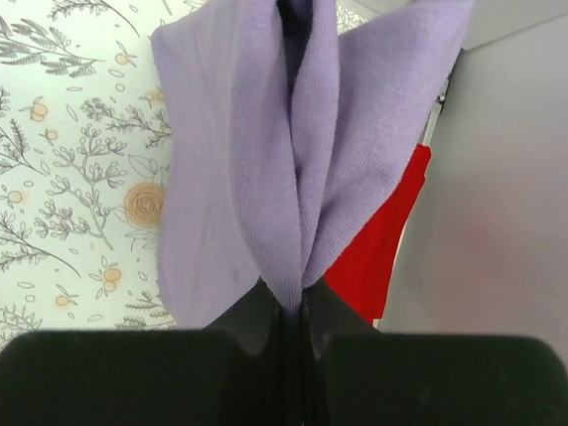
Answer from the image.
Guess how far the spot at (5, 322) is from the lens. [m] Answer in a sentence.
That's 0.312 m.
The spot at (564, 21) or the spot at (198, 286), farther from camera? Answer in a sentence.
The spot at (564, 21) lies farther out.
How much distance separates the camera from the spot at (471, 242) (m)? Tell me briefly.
Looks like 0.371 m.
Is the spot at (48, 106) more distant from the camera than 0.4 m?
no
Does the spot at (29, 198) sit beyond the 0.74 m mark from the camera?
no
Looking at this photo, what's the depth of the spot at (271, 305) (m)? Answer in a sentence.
It's roughly 0.093 m from the lens.
